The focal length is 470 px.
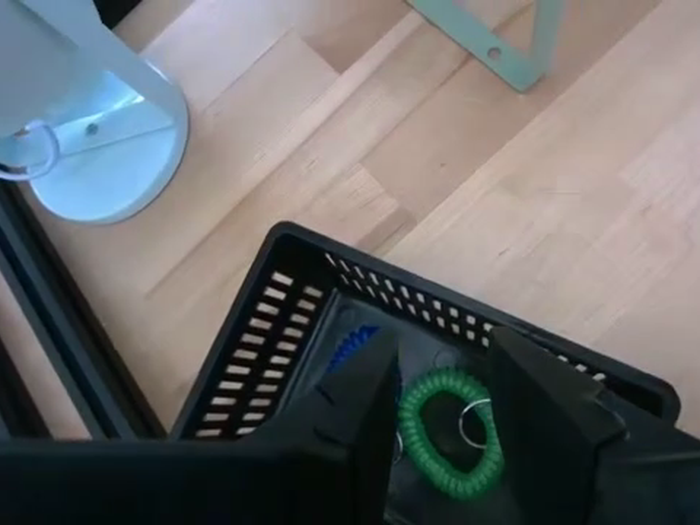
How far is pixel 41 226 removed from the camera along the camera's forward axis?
0.30 m

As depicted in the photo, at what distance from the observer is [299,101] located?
26.5cm

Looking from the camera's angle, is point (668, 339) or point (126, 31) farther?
point (126, 31)

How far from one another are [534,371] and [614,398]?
1.4 centimetres

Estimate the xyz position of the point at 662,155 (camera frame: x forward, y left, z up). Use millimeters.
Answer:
(201, -142, 49)

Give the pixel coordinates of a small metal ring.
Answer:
(477, 423)

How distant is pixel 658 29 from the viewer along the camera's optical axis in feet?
0.70

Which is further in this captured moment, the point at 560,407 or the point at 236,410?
the point at 236,410

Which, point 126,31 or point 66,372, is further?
point 126,31

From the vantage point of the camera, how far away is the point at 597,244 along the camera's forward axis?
0.662 feet

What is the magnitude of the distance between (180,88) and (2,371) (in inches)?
7.29

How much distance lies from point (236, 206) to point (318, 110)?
68 millimetres

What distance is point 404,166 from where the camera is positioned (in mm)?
238

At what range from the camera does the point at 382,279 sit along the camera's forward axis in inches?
7.12

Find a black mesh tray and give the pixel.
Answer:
[270,315]

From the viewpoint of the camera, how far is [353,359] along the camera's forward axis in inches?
3.39

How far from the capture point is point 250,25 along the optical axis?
0.29 m

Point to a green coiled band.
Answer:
[441,435]

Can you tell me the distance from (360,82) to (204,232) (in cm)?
11.7

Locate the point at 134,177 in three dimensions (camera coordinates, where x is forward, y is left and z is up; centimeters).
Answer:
(27.6, 11.9, 4.7)
